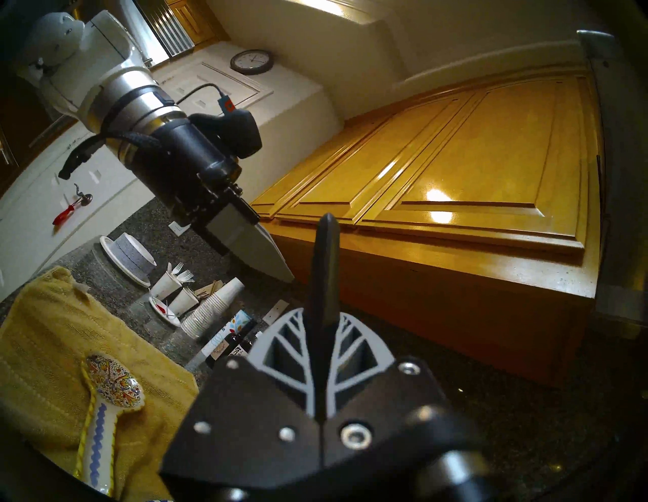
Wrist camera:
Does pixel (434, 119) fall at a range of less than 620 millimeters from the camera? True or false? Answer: false
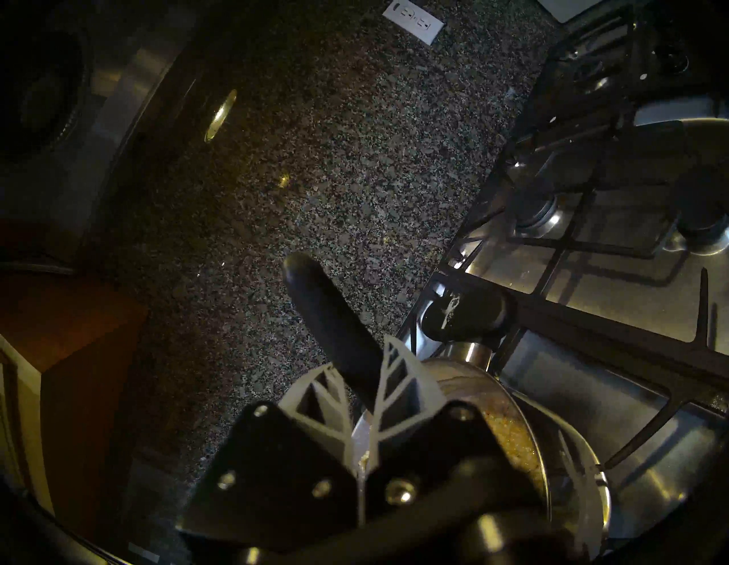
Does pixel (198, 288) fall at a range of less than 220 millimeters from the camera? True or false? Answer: false
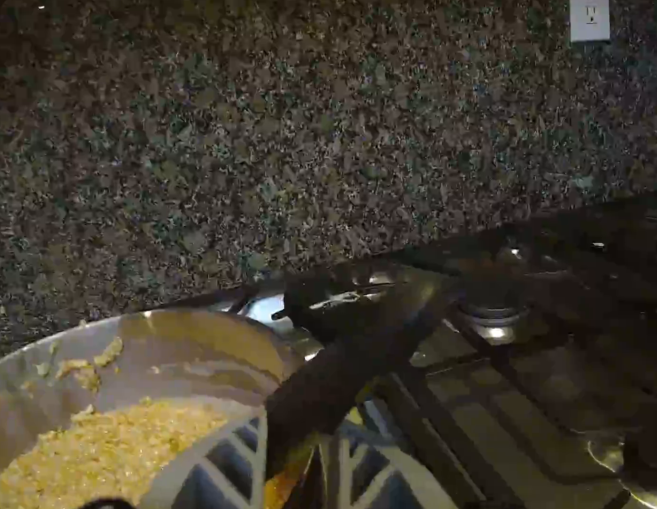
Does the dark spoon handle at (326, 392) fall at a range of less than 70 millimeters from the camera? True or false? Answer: false
